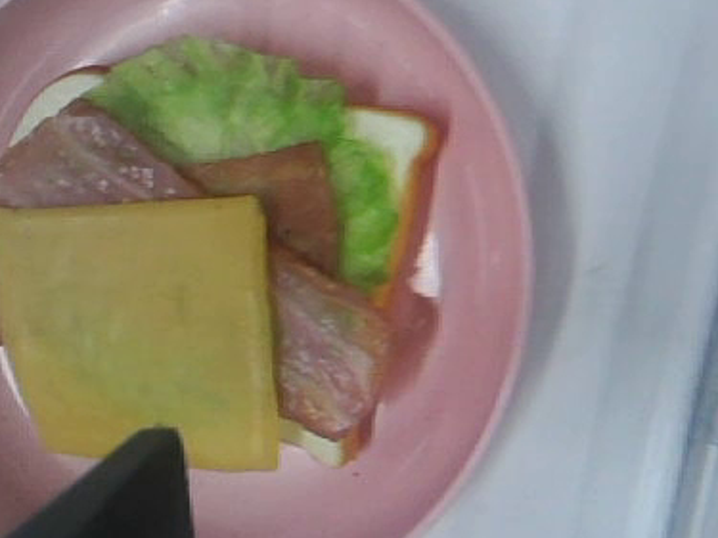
**Question:** What distance separates the sandwich at pixel (179, 313) from the camera (centimeters)? Leave out the unit.
**Answer:** 28.9

**Question:** For this image, determine the depth of the spot at pixel (242, 305). [centimeters] Leave out the unit.
**Answer:** 28.2

**Question:** Measure how far the spot at pixel (506, 52) and the sandwich at pixel (179, 313) are from each other. [centimeters] Leave out the unit.
**Answer:** 12.9

**Question:** Is the spot at pixel (380, 215) at less than 46 cm from the camera?
**Answer:** Yes.

**Question:** Estimate the distance that separates the spot at pixel (249, 491) and the spot at pixel (186, 366). [centimeters] Leave out the unit.
**Answer:** 5.5

**Question:** what depth is the spot at pixel (249, 491) at
[centimeters] Leave out the unit.
**Answer:** 32.1

**Question:** What distance is there between the spot at pixel (242, 305) and the spot at pixel (380, 215) (centimeters)? Leave out the unit.
**Answer:** 4.8

